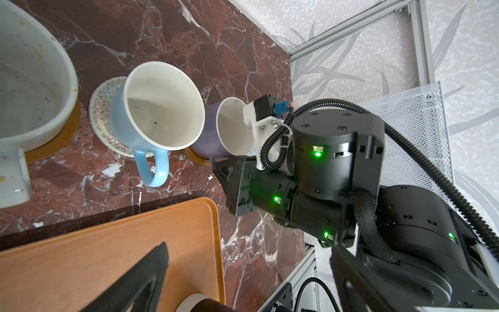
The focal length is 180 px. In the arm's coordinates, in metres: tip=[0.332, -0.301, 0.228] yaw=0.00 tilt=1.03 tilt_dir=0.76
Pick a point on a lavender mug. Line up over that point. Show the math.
Lavender mug: pixel (210, 135)
Spot straight below the gripper: (122, 217)
Gap right in the image ≈ 0.081 m
Gap up in the image ≈ 0.105 m
Image right, in the arm's axes = (cos(yaw), sin(yaw)) = (cos(0.00), sin(0.00)) = (1.000, 0.000)
Image up, in the arm's axes = (-sin(yaw), cos(yaw)) = (0.000, 1.000)
Move = gap right × image right + gap up × image up = 0.081 × (1.000, 0.000) + 0.105 × (0.000, 1.000) = (0.081, 0.105) m
Goal = tip + move = (0.332, -0.301) + (0.081, 0.105) = (0.413, -0.196) m
Distance to move = √(0.081² + 0.105²) = 0.133 m
Lined up before the move (within 0.02 m)? 0.133 ≥ 0.02, so no
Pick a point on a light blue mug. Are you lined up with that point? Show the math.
Light blue mug: pixel (121, 116)
Spot straight below the gripper: (122, 217)
Gap right in the image ≈ -0.033 m
Gap up in the image ≈ 0.095 m
Image right, in the arm's axes = (cos(yaw), sin(yaw)) = (cos(0.00), sin(0.00)) = (1.000, 0.000)
Image up, in the arm's axes = (-sin(yaw), cos(yaw)) = (0.000, 1.000)
Move = gap right × image right + gap up × image up = -0.033 × (1.000, 0.000) + 0.095 × (0.000, 1.000) = (-0.033, 0.095) m
Goal = tip + move = (0.332, -0.301) + (-0.033, 0.095) = (0.299, -0.206) m
Distance to move = √((-0.033)² + 0.095²) = 0.101 m
Lined up (within 0.02 m)? 0.101 ≥ 0.02, so no
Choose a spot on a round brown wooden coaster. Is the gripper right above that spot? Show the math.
Round brown wooden coaster: pixel (194, 159)
Spot straight below the gripper: (122, 217)
Gap right in the image ≈ 0.099 m
Gap up in the image ≈ 0.080 m
Image right, in the arm's axes = (cos(yaw), sin(yaw)) = (cos(0.00), sin(0.00)) = (1.000, 0.000)
Image up, in the arm's axes = (-sin(yaw), cos(yaw)) = (0.000, 1.000)
Move = gap right × image right + gap up × image up = 0.099 × (1.000, 0.000) + 0.080 × (0.000, 1.000) = (0.099, 0.080) m
Goal = tip + move = (0.332, -0.301) + (0.099, 0.080) = (0.431, -0.221) m
Distance to move = √(0.099² + 0.080²) = 0.127 m
Lined up (within 0.02 m)? 0.127 ≥ 0.02, so no
